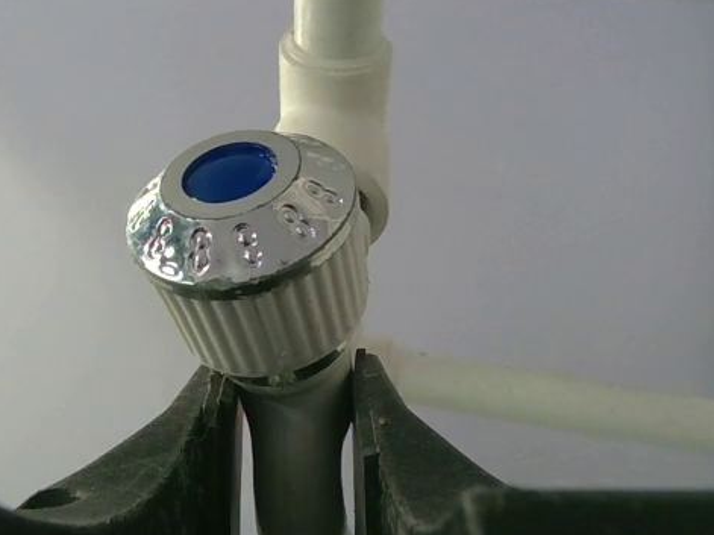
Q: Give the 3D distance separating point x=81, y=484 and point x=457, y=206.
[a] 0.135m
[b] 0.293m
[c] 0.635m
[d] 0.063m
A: [c] 0.635m
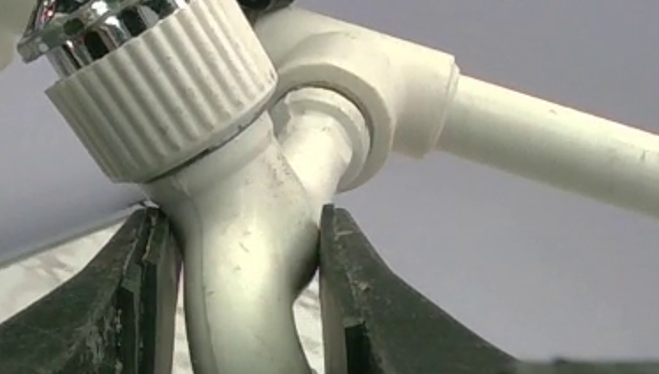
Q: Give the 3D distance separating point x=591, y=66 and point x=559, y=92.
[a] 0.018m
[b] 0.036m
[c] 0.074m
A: [b] 0.036m
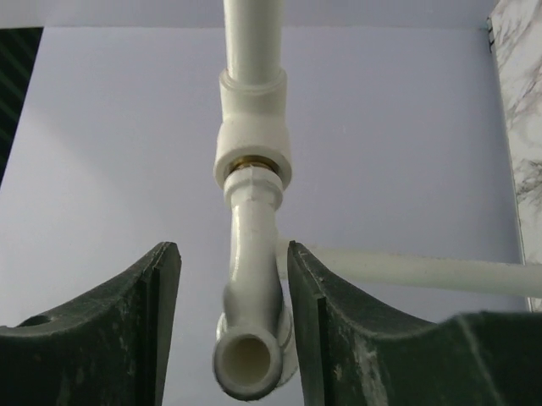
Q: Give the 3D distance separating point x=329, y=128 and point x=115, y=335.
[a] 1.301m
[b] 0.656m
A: [b] 0.656m
